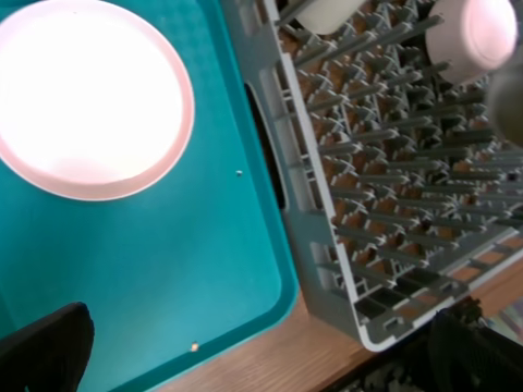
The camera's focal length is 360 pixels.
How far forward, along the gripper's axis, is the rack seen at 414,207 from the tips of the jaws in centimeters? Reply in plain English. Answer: Measured along the approach axis, the fingertips are short of the rack seen at 414,207 by 35.1 cm.
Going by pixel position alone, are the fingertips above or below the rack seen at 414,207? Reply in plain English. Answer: In the camera image, the fingertips are below the rack seen at 414,207.
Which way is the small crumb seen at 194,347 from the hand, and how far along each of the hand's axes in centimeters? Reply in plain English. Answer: Expressed in the hand's own frame, the displacement to the small crumb seen at 194,347 is 7.6 cm to the left, 25.8 cm down and 21.3 cm forward.
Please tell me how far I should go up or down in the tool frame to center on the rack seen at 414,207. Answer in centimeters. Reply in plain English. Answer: The up/down move of the end effector in its own frame that lines it up with the rack seen at 414,207 is 15.0 cm down.
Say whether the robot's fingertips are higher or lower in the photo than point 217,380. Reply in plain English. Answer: The robot's fingertips are higher in the photo.
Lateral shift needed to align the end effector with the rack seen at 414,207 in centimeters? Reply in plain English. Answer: Centering the tool tip on the rack seen at 414,207 calls for a sideways translation of 20.5 cm to the right.
